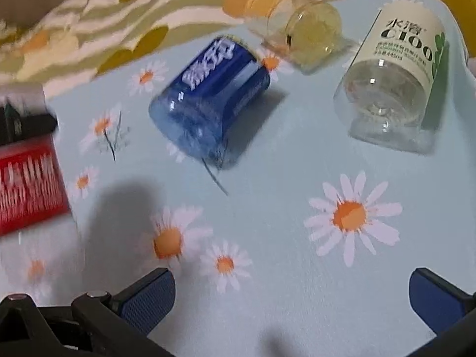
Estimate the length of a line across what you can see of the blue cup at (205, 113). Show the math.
True span ~ 9.5 cm
Edge pixels: (174, 145), (259, 61)
Apparent span = sqrt((259 - 174)**2 + (145 - 61)**2) = 120 px
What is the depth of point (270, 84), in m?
0.32
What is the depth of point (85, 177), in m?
0.32
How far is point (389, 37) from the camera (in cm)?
23.1
